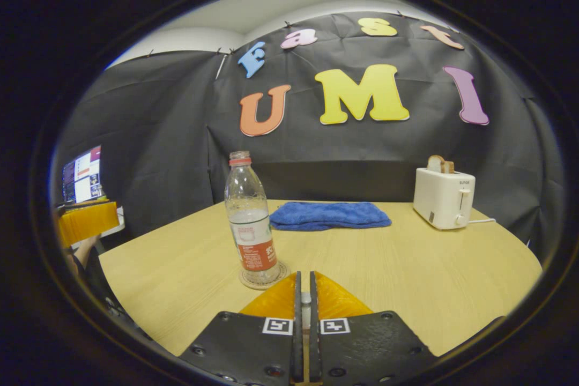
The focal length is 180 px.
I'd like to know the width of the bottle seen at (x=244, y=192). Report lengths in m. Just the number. 0.051
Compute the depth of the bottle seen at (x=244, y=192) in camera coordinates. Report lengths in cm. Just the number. 20.2
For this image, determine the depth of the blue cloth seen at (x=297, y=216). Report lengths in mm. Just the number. 505
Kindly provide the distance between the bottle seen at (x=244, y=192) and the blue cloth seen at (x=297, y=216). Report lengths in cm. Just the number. 31.2
